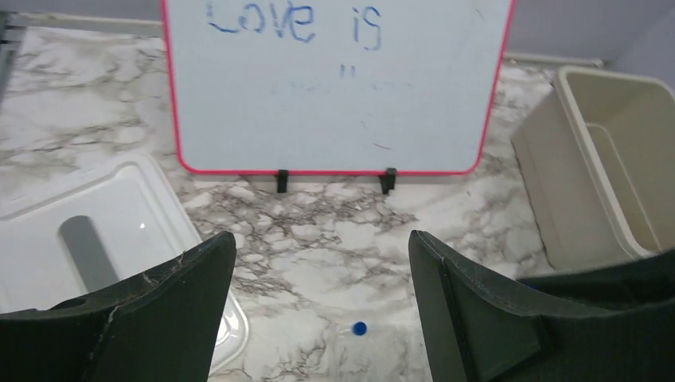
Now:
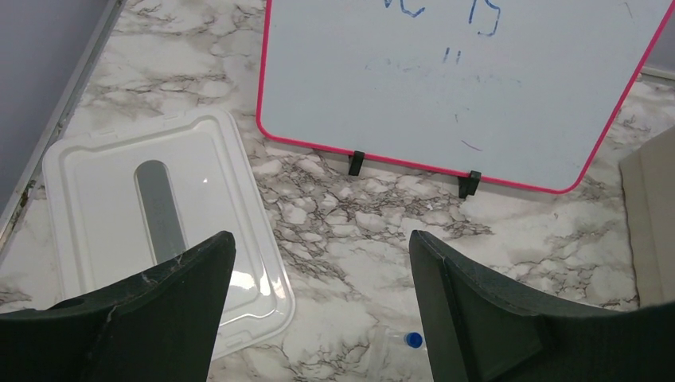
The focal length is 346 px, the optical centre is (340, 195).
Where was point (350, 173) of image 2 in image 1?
[279, 190]
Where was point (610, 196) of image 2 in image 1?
[509, 167]
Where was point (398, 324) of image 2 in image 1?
[348, 320]
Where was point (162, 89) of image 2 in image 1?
[74, 143]
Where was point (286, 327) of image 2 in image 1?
[243, 348]
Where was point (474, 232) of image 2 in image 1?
[402, 222]
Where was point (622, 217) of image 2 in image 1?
[521, 184]
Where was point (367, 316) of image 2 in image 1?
[318, 319]
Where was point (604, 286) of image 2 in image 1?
[517, 245]
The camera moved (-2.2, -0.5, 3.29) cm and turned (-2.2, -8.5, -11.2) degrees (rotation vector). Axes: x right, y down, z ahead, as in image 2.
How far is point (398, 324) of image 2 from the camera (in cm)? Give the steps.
Match in image 1: (348, 320)
Lens distortion: small
Without the rotation = (348, 320) rotated by (2.2, 8.5, 11.2) degrees = (376, 310)
Parallax in x = 376 − 398 = -22 px
Pixels from centre = 376 − 340 = 36 px
Depth = (focal length × move right − pixels from centre × move ahead) ÷ parallax = (346 × (-2.2) − 36 × 3.29) ÷ (-22) = (-761.2 − 118.44) ÷ (-22) = -879.64 ÷ (-22) = 40.0 cm
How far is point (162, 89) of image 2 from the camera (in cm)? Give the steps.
Match in image 1: (74, 143)
Lens distortion: small
Without the rotation = (74, 143) rotated by (2.2, 8.5, 11.2) degrees = (160, 93)
Parallax in y = 93 − 89 = 4 px, too small to triangulate
Depth by eye ≈ 44.9 cm
